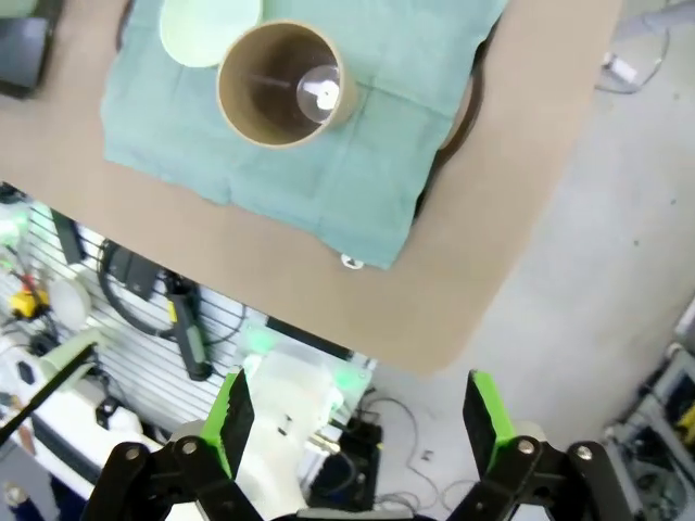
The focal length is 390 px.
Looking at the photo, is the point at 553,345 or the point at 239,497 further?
the point at 553,345

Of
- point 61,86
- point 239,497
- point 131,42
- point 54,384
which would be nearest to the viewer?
point 239,497

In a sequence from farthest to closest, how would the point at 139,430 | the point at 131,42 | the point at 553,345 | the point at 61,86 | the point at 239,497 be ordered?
the point at 553,345, the point at 139,430, the point at 61,86, the point at 131,42, the point at 239,497

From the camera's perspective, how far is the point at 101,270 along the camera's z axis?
662 millimetres

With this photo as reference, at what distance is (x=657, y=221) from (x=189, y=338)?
1574 millimetres

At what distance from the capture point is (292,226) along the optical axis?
44.0 centimetres

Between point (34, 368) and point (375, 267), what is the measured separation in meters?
0.950

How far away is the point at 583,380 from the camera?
145.6 centimetres

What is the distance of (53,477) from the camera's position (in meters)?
1.068

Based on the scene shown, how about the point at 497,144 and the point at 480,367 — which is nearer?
the point at 497,144

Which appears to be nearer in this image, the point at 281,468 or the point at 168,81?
the point at 168,81

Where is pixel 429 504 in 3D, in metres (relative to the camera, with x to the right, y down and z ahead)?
(0.411, 1.265, 1.848)

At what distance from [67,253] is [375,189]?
67.0 centimetres

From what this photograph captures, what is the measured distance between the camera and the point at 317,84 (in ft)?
1.212

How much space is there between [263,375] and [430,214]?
0.376 m

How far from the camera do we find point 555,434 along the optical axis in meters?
1.580

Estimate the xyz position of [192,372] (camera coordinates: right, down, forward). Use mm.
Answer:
(-296, 189, 668)

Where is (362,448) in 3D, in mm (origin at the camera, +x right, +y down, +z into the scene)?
(35, 715, 1470)

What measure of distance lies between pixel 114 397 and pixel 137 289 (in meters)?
0.354

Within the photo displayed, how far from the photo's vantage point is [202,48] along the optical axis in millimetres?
327

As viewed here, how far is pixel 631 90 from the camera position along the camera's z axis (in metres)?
1.040

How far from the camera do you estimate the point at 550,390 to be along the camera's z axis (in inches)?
58.89

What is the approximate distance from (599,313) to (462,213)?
1.293m
